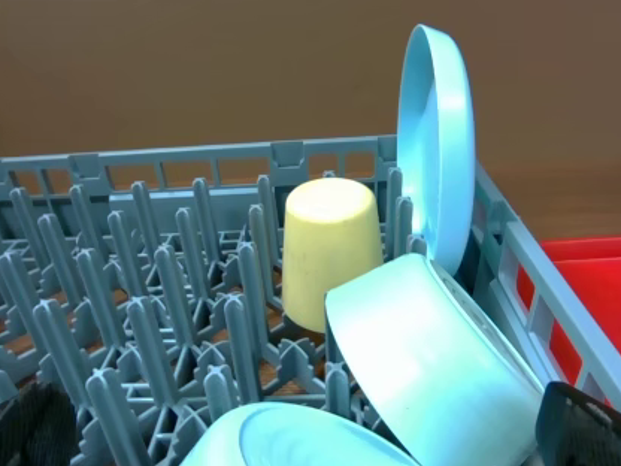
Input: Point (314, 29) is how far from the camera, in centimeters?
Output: Measured from the camera, point (314, 29) is 53.6 centimeters away.
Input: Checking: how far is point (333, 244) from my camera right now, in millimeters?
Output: Relative to the camera, point (333, 244) sits at a depth of 291 millimeters.
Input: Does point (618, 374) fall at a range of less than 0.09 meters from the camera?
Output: No
